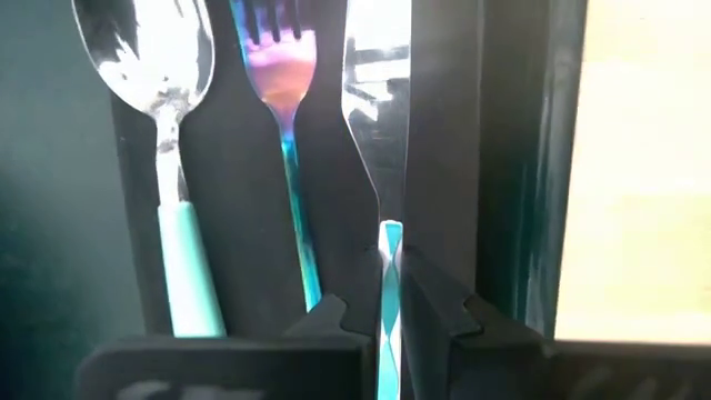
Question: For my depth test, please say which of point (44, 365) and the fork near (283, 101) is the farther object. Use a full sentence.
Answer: Measured from the camera, the farther of point (44, 365) and the fork near (283, 101) is point (44, 365).

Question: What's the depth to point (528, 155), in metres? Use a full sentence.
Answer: Point (528, 155) appears at a camera distance of 0.111 m.

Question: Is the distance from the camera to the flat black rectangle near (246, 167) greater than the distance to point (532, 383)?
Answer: Yes.

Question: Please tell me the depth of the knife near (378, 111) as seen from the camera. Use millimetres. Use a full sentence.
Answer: Looking through the camera, the knife near (378, 111) is about 115 mm away.

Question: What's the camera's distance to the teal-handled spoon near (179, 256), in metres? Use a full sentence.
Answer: The z-distance from the camera to the teal-handled spoon near (179, 256) is 0.120 m.

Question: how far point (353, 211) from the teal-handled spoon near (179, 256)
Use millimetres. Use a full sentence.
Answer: The Euclidean distance from point (353, 211) to the teal-handled spoon near (179, 256) measures 60 mm.

